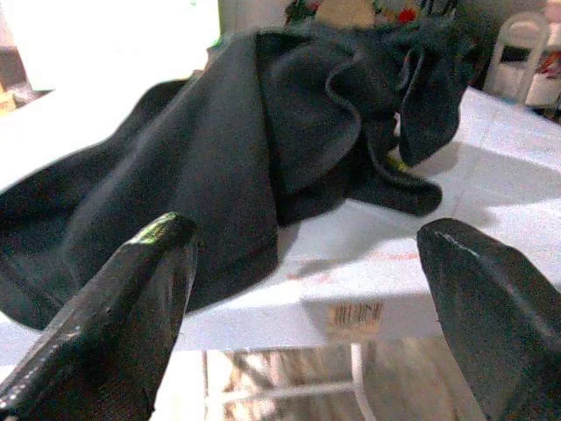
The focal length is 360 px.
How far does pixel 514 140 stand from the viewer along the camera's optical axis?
1.302 feet

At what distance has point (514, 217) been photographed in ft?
0.855

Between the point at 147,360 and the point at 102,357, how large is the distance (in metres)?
0.014

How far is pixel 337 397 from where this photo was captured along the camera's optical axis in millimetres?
870

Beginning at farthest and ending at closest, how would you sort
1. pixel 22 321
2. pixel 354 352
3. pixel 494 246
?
pixel 354 352 > pixel 22 321 > pixel 494 246

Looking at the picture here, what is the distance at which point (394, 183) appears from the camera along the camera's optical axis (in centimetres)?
28.0

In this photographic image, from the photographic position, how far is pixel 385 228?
0.829 feet

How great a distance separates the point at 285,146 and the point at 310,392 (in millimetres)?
732

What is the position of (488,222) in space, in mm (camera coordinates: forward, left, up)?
(255, -150, -12)

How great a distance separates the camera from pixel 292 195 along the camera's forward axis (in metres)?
0.256

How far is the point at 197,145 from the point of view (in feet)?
0.669

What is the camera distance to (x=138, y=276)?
0.220 feet

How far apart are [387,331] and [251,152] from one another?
0.442ft

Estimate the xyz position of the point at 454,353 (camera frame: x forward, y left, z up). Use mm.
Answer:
(85, -42, -35)

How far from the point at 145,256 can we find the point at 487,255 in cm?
7.0

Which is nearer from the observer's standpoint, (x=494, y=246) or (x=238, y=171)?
(x=494, y=246)

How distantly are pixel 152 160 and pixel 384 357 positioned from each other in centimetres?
94.3

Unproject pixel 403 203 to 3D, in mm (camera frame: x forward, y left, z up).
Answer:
(277, -96, 2)

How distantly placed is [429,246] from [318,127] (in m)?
0.165

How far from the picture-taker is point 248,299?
7.75 inches

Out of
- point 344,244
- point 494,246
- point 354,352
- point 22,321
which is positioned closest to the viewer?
point 494,246

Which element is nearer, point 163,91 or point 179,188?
point 179,188

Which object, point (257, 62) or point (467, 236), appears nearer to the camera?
point (467, 236)
